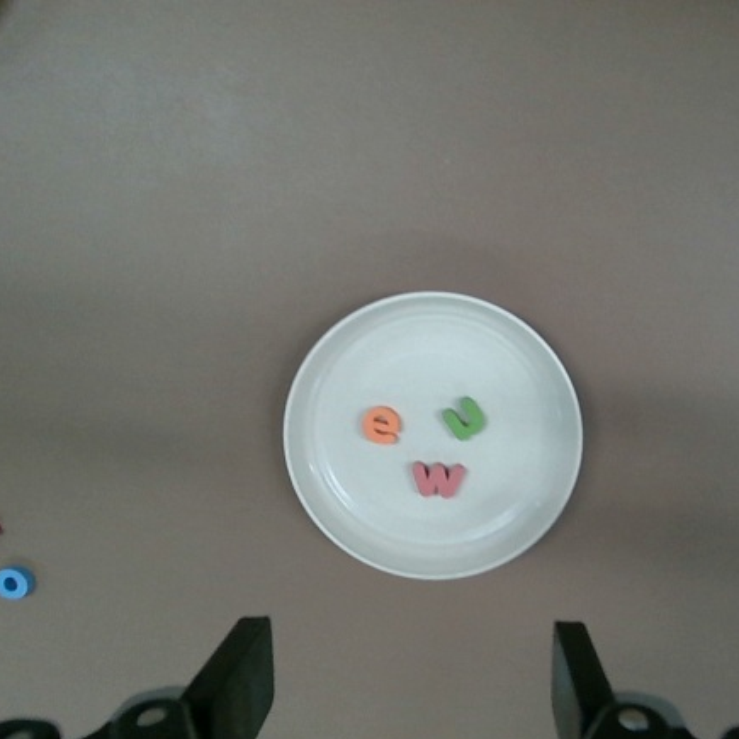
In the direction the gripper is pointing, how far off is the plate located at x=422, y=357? 28.9 cm
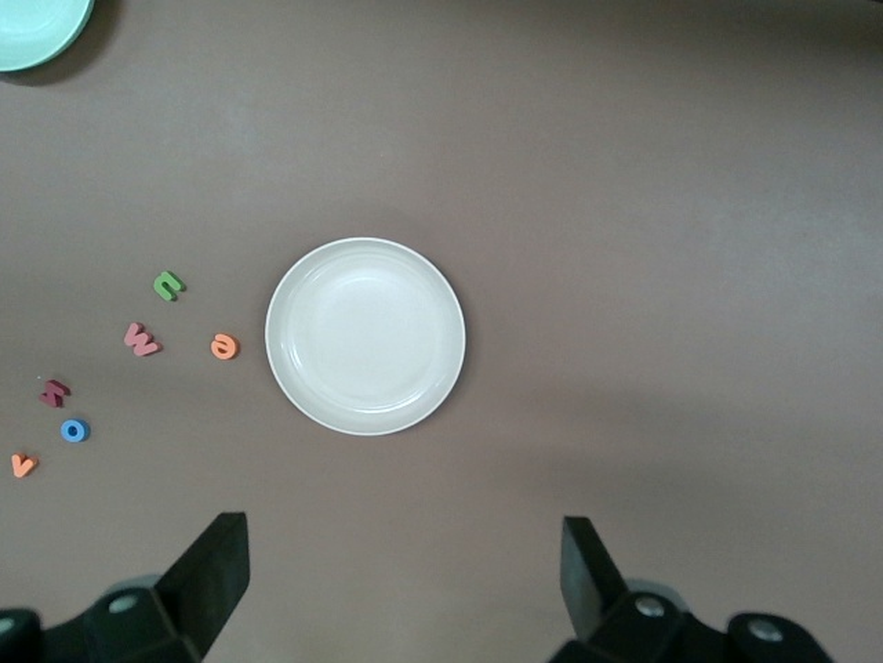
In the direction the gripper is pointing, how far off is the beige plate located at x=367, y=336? 38.8 cm
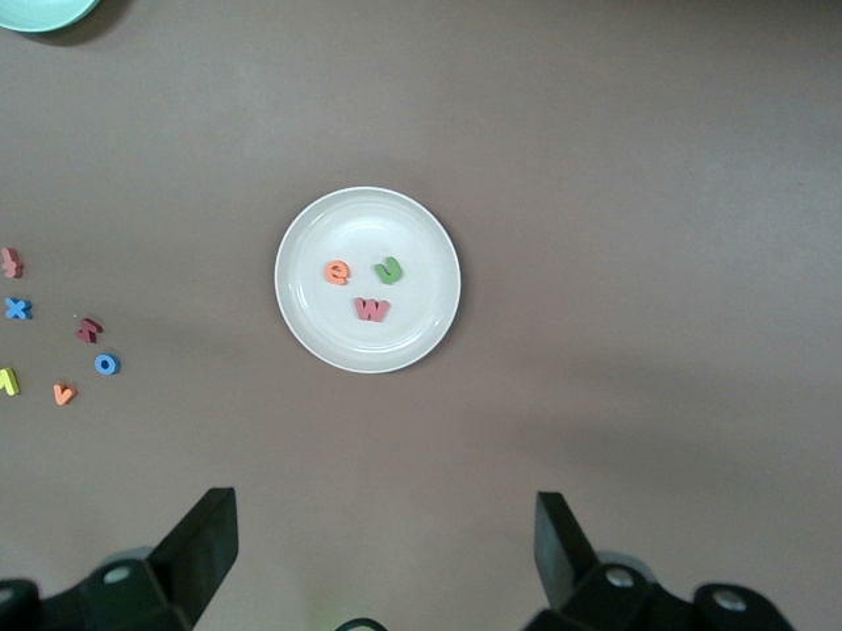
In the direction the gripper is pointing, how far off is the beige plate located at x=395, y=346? 40.4 cm
